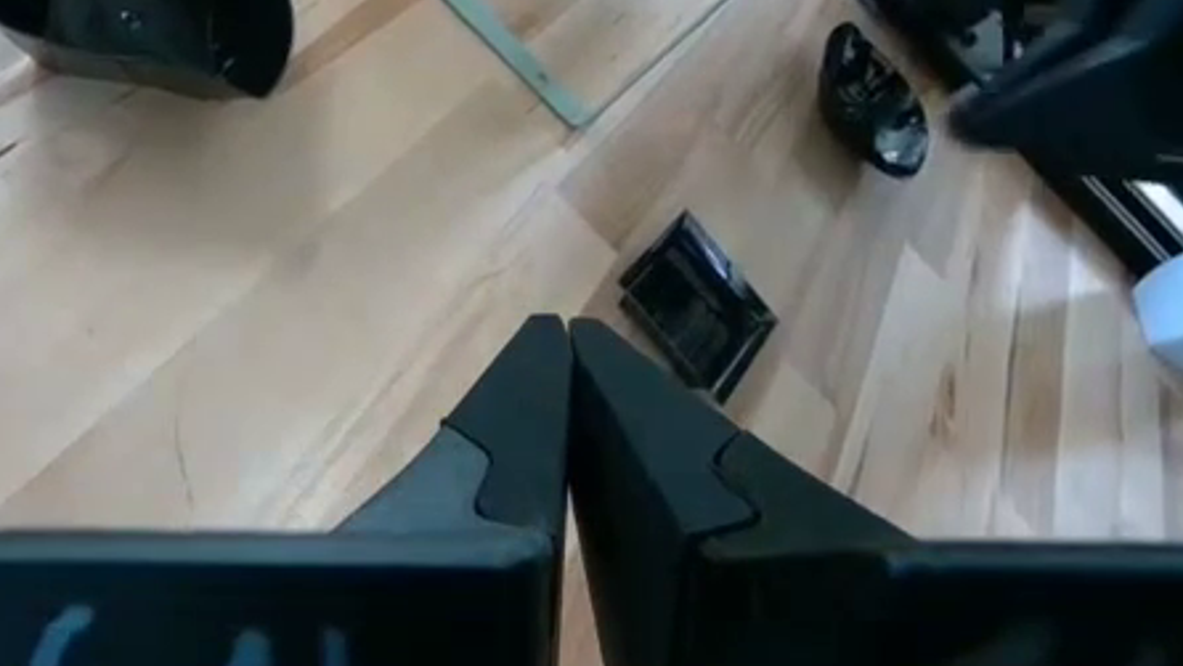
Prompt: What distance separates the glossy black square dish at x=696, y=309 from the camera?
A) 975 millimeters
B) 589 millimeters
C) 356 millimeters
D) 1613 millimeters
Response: C

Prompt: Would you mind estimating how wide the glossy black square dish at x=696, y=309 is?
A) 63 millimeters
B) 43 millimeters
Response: A

